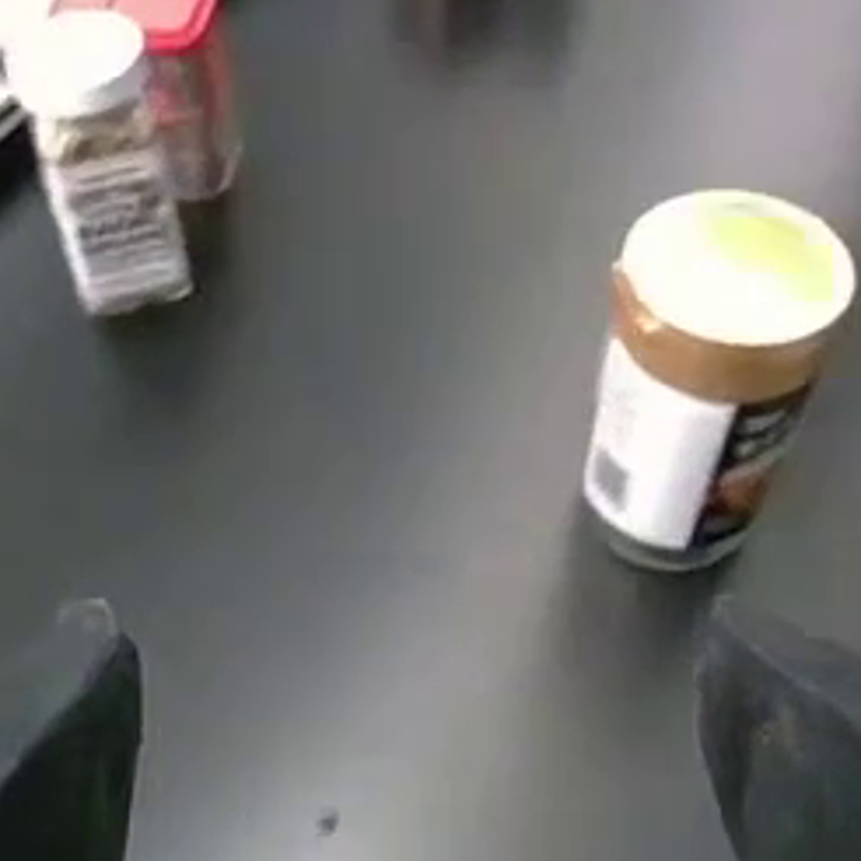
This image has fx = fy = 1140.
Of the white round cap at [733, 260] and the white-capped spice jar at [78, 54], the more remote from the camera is the white-capped spice jar.
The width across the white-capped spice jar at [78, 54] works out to 4.2 cm.
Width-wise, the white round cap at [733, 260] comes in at 6.0 cm.
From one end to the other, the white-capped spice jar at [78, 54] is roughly 11.6 cm.
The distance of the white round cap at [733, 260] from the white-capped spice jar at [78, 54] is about 23.5 cm.
